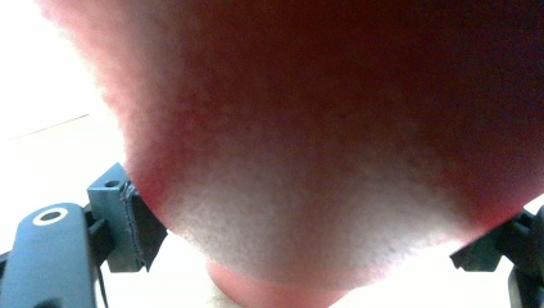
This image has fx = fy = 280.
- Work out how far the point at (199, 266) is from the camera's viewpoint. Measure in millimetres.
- 114 millimetres
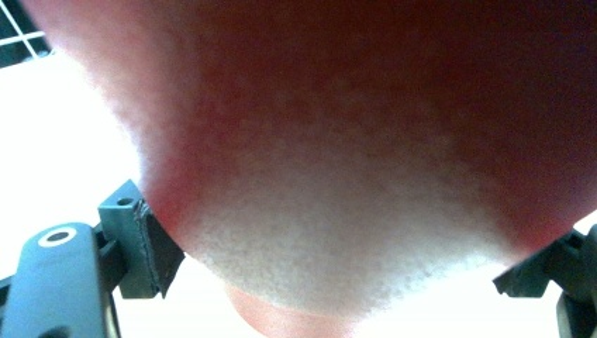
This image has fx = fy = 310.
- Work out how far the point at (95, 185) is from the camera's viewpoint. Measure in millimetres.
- 226 millimetres
